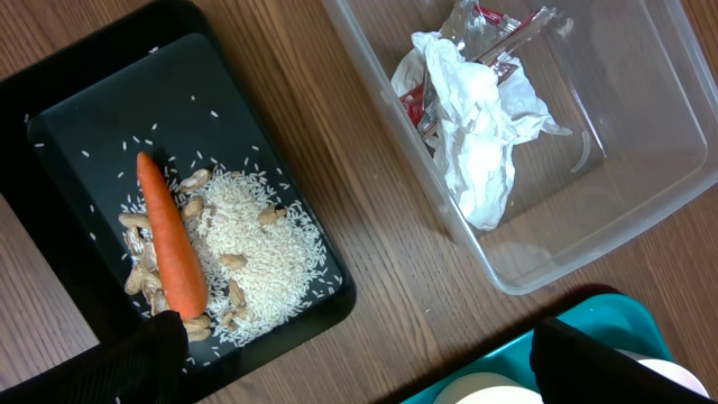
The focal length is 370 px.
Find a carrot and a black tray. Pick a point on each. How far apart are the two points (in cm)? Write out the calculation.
Carrot: at (183, 278), depth ≈ 28.0 cm
Black tray: at (88, 100), depth ≈ 29.0 cm
Offset across the image ≈ 16.4 cm
Depth offset = 29.0 − 28.0 = 1.0 cm
Straight-line distance = √(offset across the image² + depth offset²) = √(16.4² + 1.0²) = 16.4 cm
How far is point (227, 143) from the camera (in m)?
0.299
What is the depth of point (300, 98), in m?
0.304
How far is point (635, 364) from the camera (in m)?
0.068
